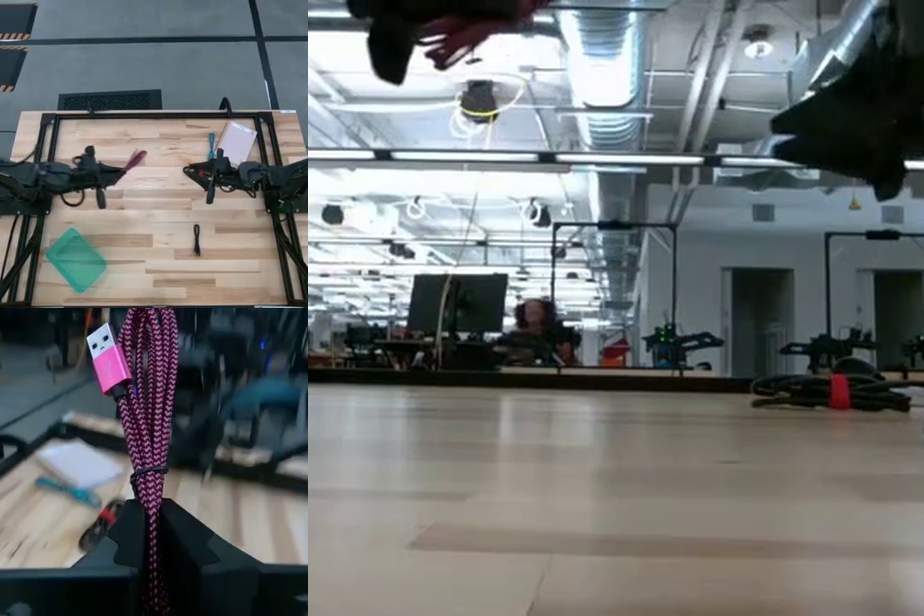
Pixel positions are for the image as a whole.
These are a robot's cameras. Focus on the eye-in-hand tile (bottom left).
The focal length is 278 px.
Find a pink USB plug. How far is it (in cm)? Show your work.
Location: (108, 361)
Edges: (93, 363), (123, 353)
Apparent size = sqrt((123 - 93)**2 + (363 - 353)**2) = 32 px
True size ~ 1.3 cm
Distance = focal length * true size / apparent size = 278 * 1.3 / 32 = 11.3 cm
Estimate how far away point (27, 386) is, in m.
3.798
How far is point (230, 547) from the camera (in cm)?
6.7
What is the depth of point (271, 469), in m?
0.667
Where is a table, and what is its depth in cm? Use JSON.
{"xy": [232, 509], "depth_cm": 56.6}
